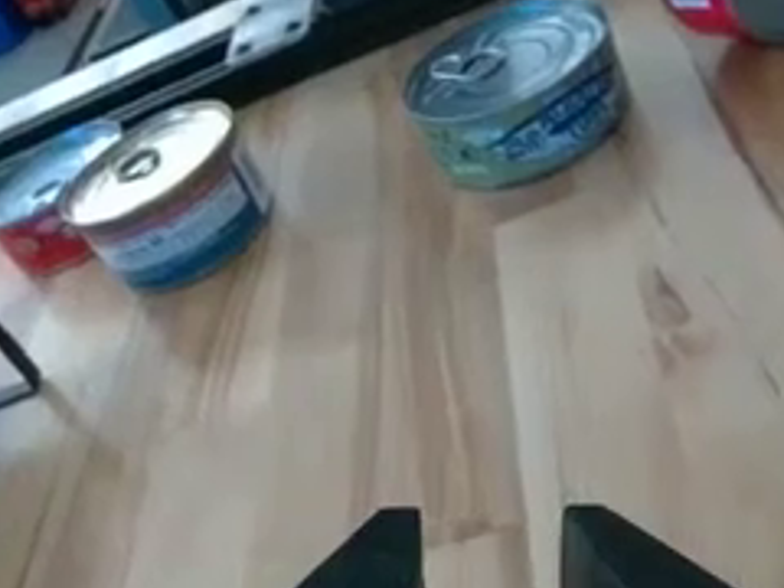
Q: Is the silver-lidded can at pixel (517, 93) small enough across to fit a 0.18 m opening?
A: Yep
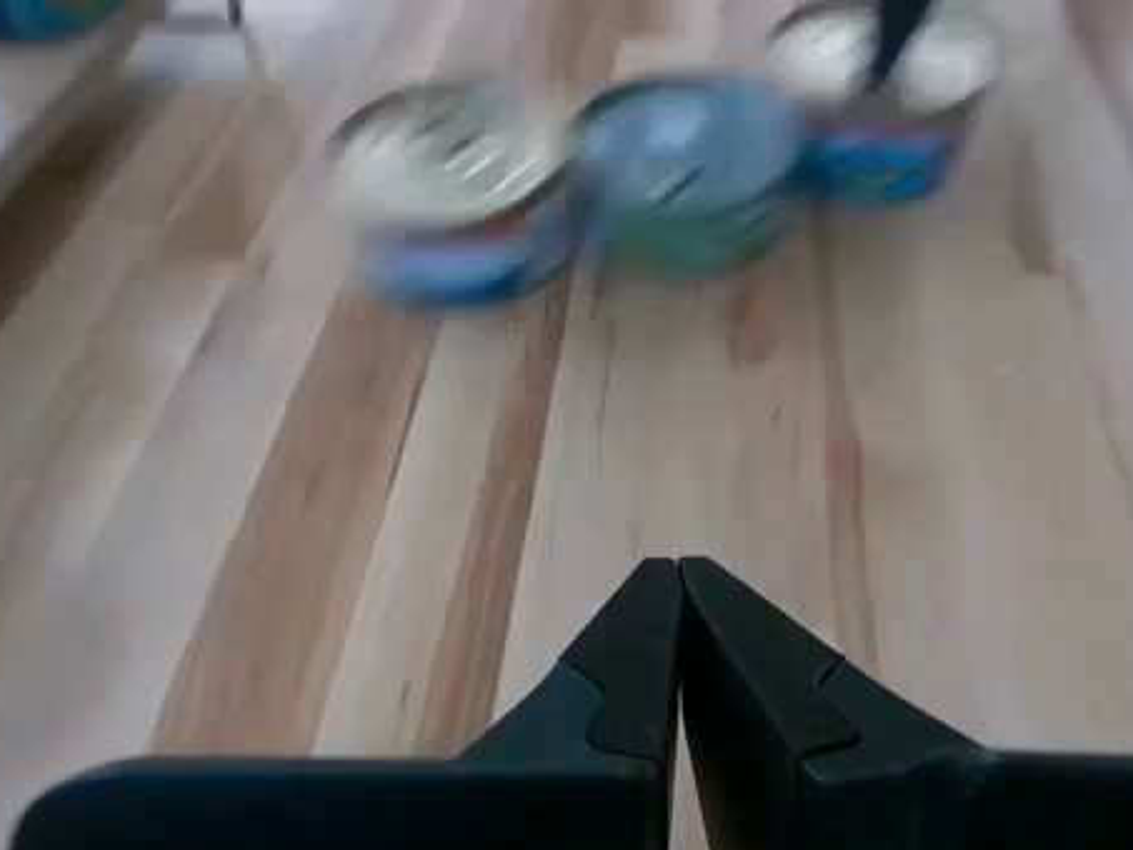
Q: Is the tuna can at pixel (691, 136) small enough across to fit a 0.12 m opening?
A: Yep
